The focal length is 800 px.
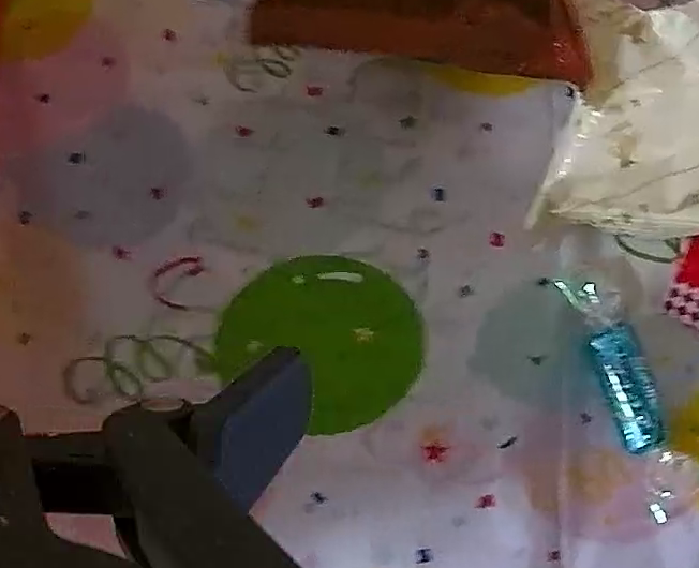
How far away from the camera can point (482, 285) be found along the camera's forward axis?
20.7cm

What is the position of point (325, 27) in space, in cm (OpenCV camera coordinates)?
(-0.7, -5.8, 17.7)

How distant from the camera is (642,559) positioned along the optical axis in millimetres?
192

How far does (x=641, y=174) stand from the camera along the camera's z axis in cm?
18.0

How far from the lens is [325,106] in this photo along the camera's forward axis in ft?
0.71

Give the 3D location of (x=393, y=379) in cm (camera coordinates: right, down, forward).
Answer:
(1.1, 2.4, 20.2)

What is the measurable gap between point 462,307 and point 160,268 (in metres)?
0.08

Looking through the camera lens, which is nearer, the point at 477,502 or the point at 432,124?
the point at 477,502

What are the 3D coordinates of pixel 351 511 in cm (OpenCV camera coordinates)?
(-0.1, 5.7, 19.6)

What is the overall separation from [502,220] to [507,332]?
3.0 centimetres

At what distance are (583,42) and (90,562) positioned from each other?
15.7 centimetres

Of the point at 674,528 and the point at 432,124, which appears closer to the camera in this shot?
the point at 674,528

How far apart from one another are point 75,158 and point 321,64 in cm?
7.4

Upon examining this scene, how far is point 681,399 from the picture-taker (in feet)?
0.66

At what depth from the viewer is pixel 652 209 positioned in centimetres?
18.8

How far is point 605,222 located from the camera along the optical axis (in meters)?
0.20

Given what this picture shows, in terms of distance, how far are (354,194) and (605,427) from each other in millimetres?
90

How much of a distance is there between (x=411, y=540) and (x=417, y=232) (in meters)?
0.08

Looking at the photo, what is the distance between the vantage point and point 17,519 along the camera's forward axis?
0.252 ft

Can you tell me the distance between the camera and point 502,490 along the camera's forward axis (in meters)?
0.20
